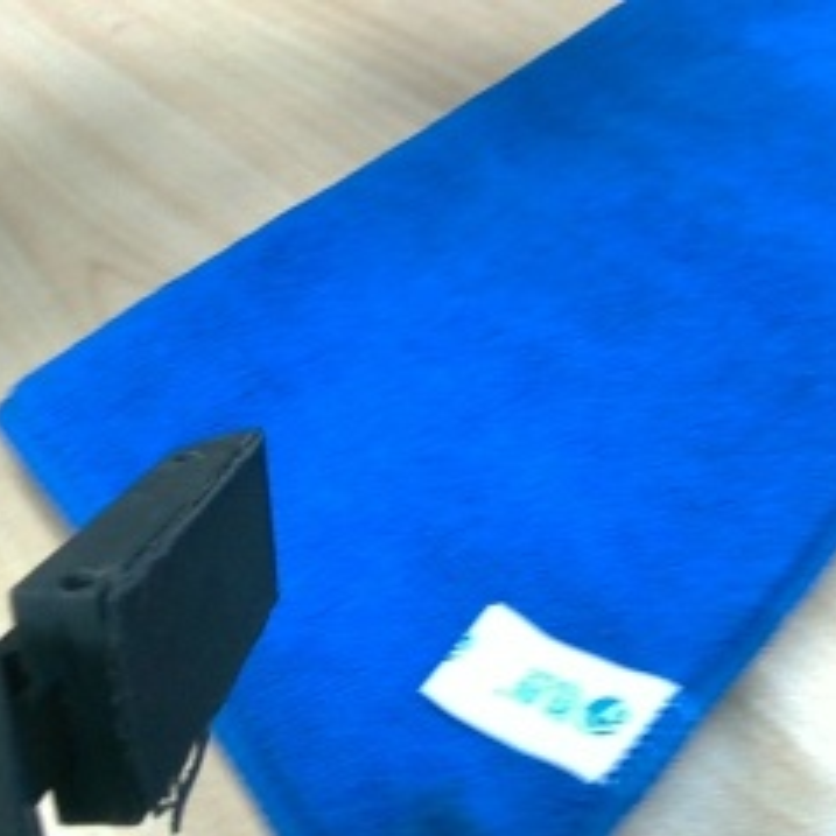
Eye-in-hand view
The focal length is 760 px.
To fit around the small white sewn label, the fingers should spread 1.9 centimeters.
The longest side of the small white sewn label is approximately 3.5 centimeters.
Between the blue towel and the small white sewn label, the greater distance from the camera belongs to the blue towel.
